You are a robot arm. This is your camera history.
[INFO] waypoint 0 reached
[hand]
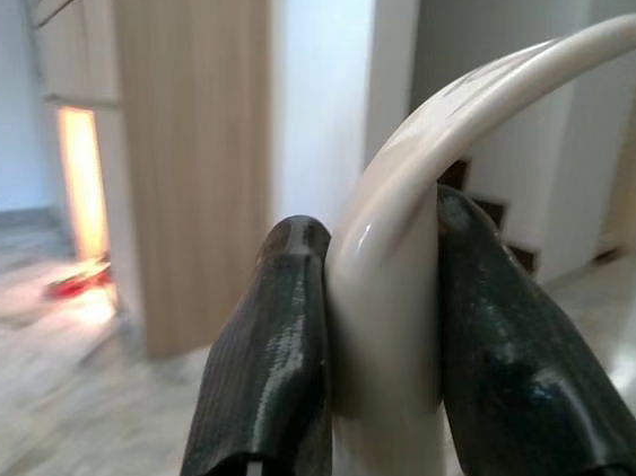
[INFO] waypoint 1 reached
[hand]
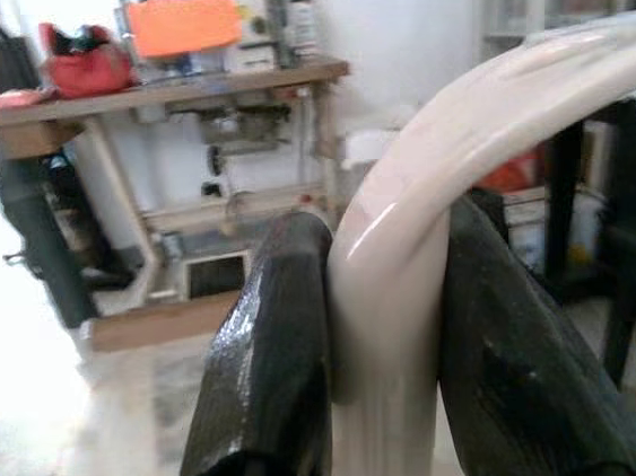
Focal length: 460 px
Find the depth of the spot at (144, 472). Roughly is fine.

It's roughly 38 inches from the lens.

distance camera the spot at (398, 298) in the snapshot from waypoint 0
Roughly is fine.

Around 3 inches.

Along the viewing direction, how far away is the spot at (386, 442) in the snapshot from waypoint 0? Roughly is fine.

Depth: 3 inches.

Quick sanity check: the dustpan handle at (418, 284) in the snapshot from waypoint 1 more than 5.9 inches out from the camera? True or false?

false

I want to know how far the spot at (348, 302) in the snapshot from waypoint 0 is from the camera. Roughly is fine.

It's 3 inches away.

